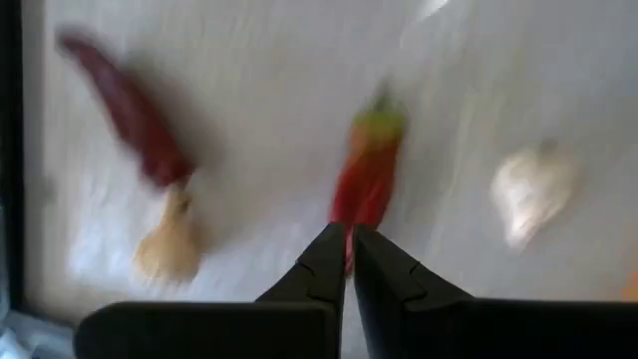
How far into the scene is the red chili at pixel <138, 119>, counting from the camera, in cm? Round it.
About 21 cm.

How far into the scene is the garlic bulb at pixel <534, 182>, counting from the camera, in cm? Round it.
About 20 cm.

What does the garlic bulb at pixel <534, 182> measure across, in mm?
About 54 mm.

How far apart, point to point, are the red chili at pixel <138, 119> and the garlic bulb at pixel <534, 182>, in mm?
About 258 mm.

